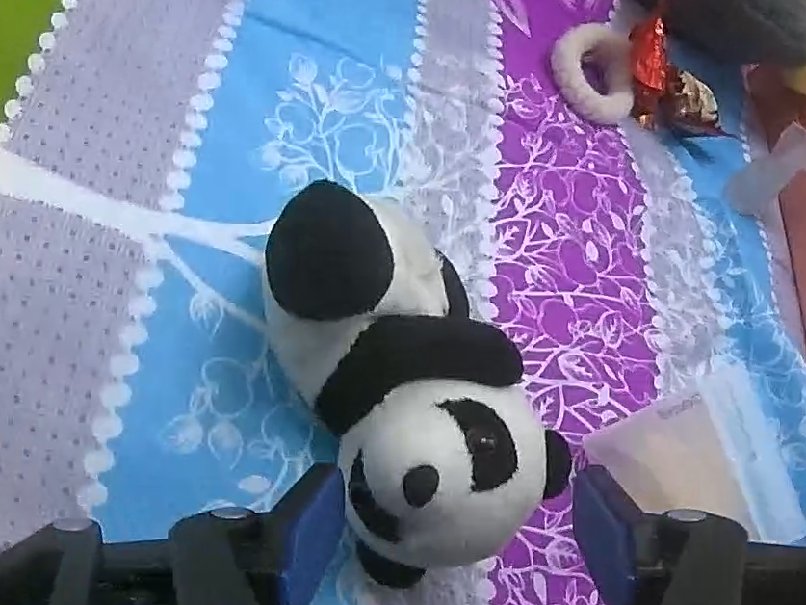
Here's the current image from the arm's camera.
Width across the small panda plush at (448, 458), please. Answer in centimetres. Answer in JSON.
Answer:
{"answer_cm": 4.6}
